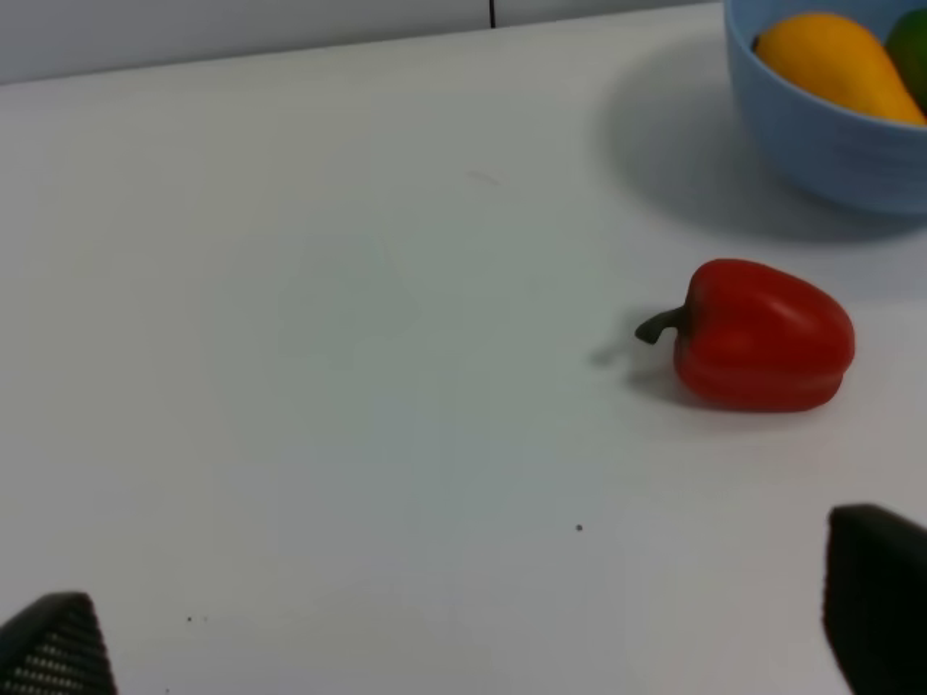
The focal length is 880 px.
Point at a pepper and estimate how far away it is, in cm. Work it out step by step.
Location: (764, 340)
Edge pixels: (694, 277), (820, 403)
Size in pixels = sqrt((820 - 694)**2 + (403 - 277)**2) = 178 px
Real size ~ 8.9 cm
Distance = focal length * real size / size in pixels = 880 * 8.9 / 178 = 44.0 cm
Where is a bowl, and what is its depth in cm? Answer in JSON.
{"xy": [863, 162], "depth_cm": 46.1}
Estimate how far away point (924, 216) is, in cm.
53.9
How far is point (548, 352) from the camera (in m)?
0.487
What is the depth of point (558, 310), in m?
0.508
